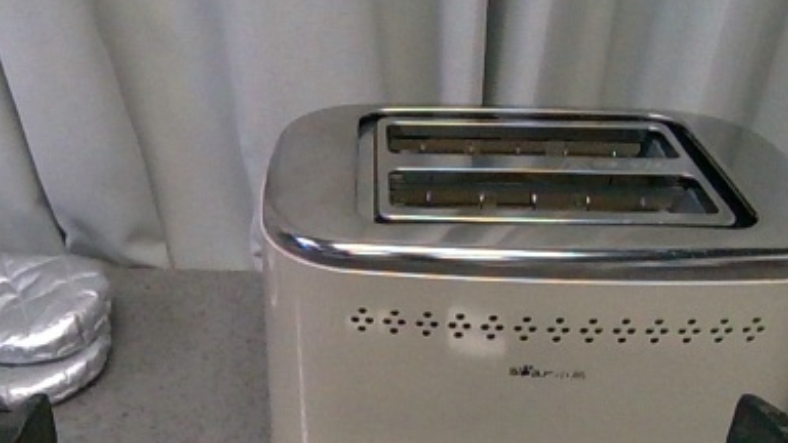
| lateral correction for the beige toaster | Right |
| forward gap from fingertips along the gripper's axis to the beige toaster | 193 millimetres |
